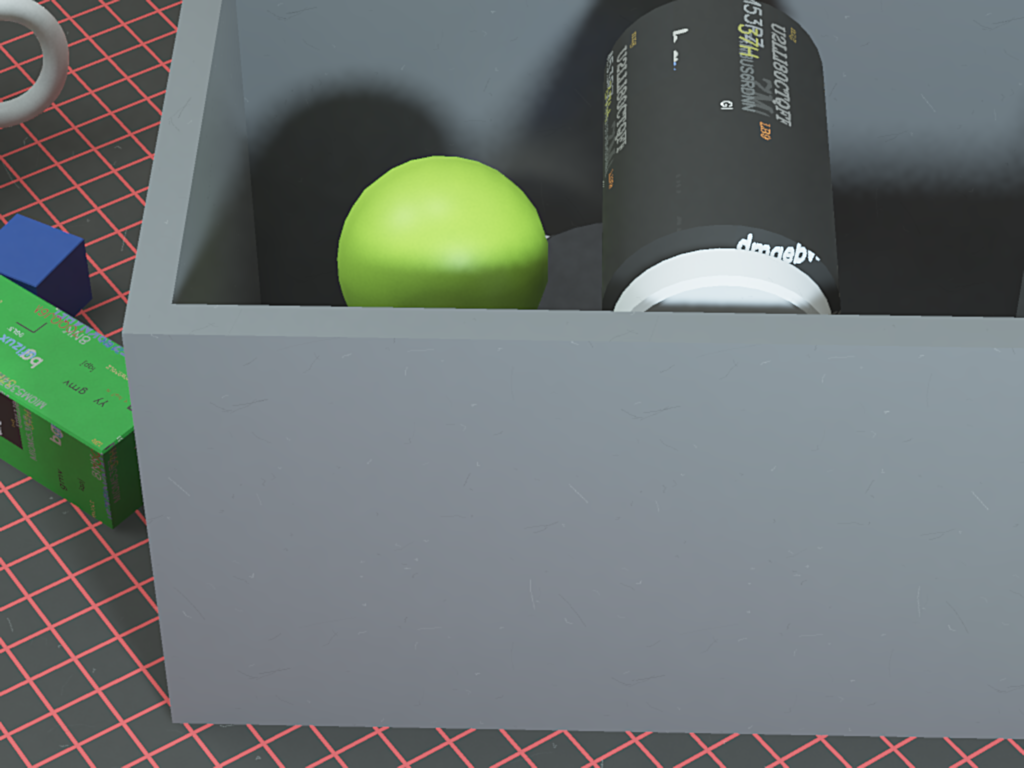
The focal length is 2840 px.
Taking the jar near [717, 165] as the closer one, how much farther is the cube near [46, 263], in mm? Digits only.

193

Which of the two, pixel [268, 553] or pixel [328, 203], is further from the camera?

pixel [328, 203]

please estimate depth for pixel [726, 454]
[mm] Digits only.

820

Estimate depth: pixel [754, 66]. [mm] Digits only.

867

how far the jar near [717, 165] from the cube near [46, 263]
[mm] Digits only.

300

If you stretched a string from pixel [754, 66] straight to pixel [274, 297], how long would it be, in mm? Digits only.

242

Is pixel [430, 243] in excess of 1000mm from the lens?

no

